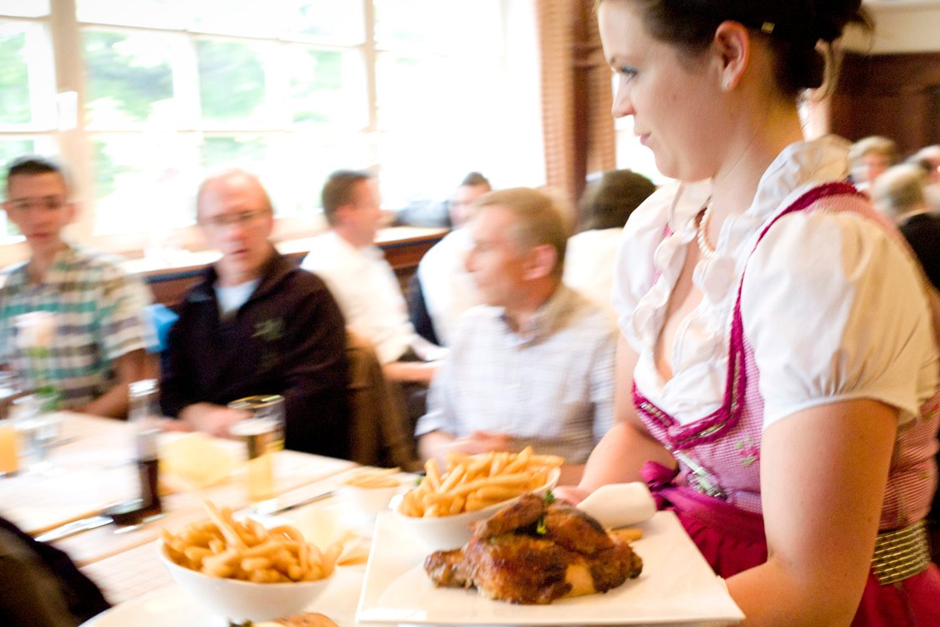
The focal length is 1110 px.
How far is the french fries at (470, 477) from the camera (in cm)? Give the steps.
Opposite edges: (404, 496), (562, 462)
Real span across the line of sight: about 16.2 cm
Span in pixels = sqrt((562 - 404)^2 + (496 - 462)^2) = 162 px
Distance = focal length * real span / span in pixels = 1110 * 16.2 / 162 = 111.0 cm
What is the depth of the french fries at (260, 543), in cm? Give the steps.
Opposite edges: (164, 531), (325, 578)
Real span across the line of sight: about 17.3 cm
Span in pixels = sqrt((325 - 164)^2 + (578 - 531)^2) = 168 px
Distance = focal length * real span / span in pixels = 1110 * 17.3 / 168 = 114.3 cm
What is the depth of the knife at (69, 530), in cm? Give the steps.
Opposite edges: (35, 539), (109, 518)
Real span across the line of sight: about 12.8 cm
Span in pixels = sqrt((109 - 35)^2 + (539 - 518)^2) = 77 px
Distance = focal length * real span / span in pixels = 1110 * 12.8 / 77 = 184.5 cm
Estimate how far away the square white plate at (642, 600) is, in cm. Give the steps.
Opposite edges: (362, 590), (725, 583)
Real span across the line of sight: about 25.7 cm
Span in pixels = sqrt((725 - 362)^2 + (590 - 583)^2) = 363 px
Distance = focal length * real span / span in pixels = 1110 * 25.7 / 363 = 78.6 cm
